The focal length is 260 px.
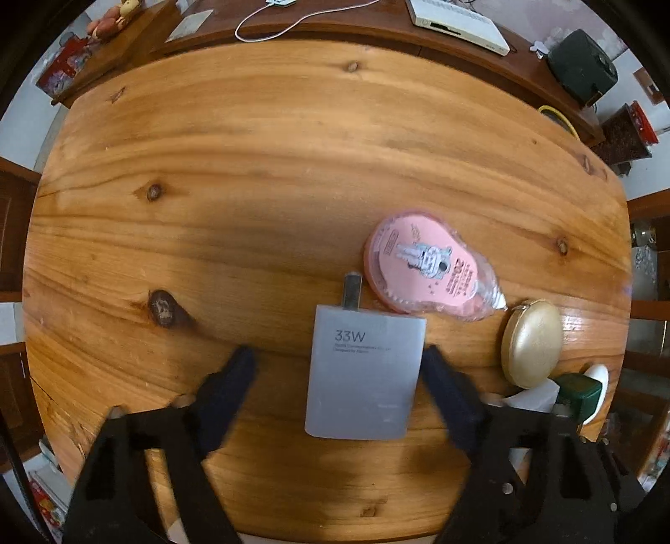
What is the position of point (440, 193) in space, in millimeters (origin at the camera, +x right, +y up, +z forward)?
(56, 46, 124)

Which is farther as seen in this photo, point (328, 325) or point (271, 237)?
point (271, 237)

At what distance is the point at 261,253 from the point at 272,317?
0.031m

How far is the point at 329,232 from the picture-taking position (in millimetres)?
121

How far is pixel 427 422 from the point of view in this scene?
4.77 inches

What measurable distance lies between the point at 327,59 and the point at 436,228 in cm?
13.4

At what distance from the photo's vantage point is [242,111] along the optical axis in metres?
0.120

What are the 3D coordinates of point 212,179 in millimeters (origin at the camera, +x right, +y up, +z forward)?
(-66, 54, 119)

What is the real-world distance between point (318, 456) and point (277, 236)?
120 mm

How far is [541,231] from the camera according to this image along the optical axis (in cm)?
12.8

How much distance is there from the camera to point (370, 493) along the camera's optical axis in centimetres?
11.8

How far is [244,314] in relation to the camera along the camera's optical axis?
118 millimetres

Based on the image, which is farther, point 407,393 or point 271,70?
point 271,70

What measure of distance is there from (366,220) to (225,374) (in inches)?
3.65

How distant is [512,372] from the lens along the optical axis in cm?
10.9

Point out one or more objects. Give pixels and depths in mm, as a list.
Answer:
- wooden table [251,167]: 120 mm
- pink correction tape [426,261]: 105 mm
- gold round case [532,342]: 108 mm

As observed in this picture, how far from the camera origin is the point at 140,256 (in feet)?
0.380
